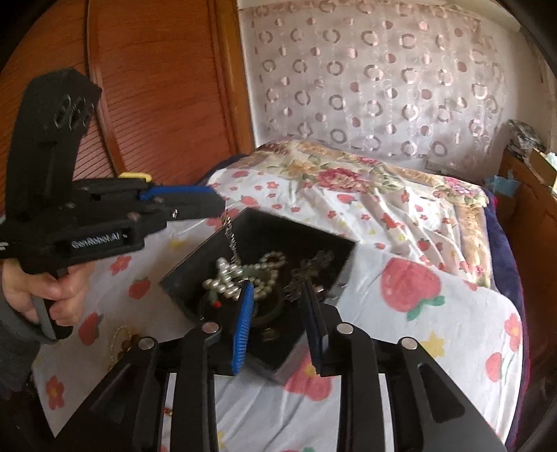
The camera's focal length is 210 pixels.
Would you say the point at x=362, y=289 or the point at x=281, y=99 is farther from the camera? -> The point at x=281, y=99 is the farther one.
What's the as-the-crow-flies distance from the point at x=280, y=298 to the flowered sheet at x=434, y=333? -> ~16.2 centimeters
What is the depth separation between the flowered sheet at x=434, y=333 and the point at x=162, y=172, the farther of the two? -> Estimated 71.3 centimeters.
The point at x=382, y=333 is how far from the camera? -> 16.5 centimeters.
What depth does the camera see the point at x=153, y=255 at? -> It's about 27.6 centimeters away.
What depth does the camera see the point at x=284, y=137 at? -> The depth is 204.2 centimeters.
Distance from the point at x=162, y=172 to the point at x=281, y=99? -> The distance is about 148.7 centimeters.
